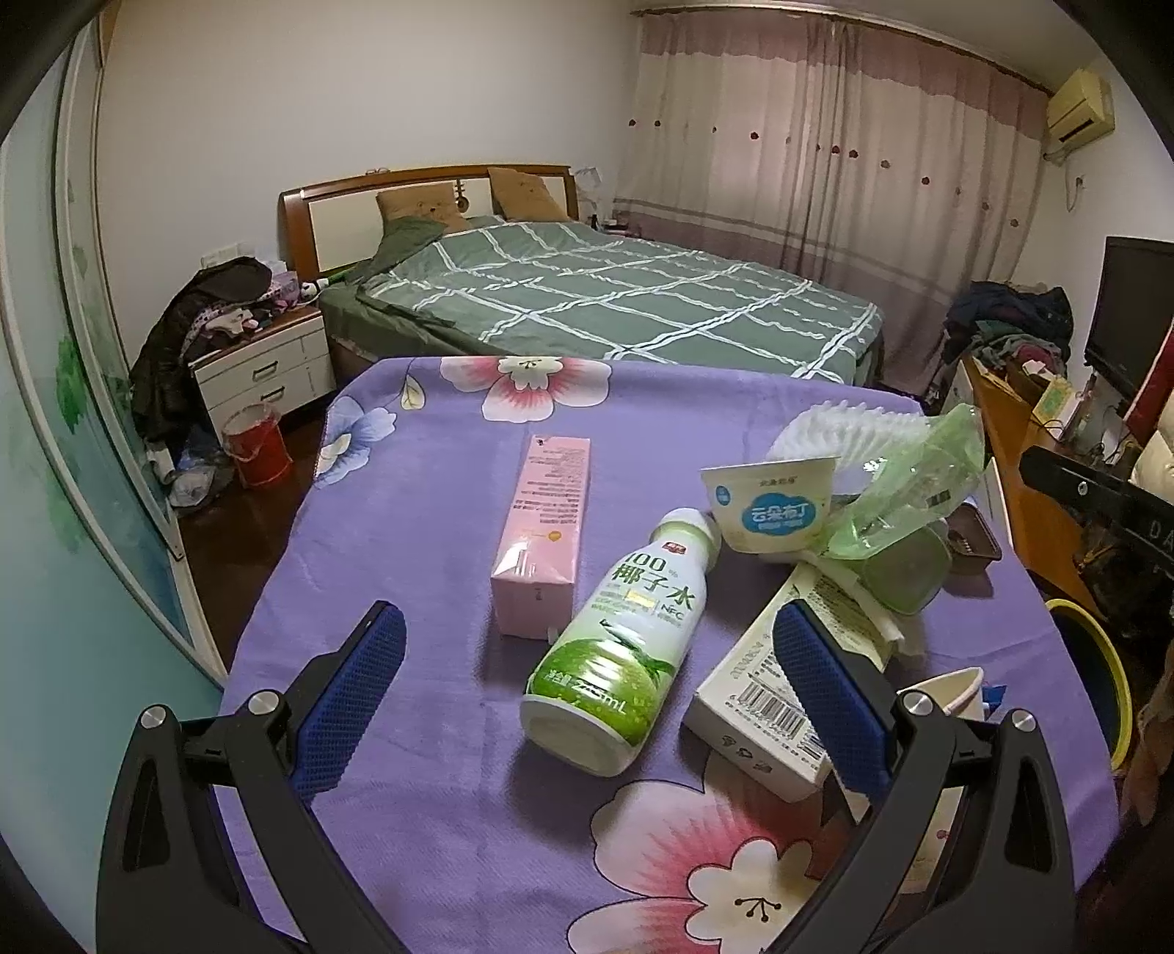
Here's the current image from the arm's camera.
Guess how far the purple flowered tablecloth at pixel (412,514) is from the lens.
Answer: 0.297 m
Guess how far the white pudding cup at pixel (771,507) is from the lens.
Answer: 0.233 m
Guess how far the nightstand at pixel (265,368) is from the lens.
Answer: 1.376 m
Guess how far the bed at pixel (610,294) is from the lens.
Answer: 1.380 m
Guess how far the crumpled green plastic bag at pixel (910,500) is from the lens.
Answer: 0.187 m
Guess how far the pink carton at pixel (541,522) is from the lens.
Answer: 0.229 m
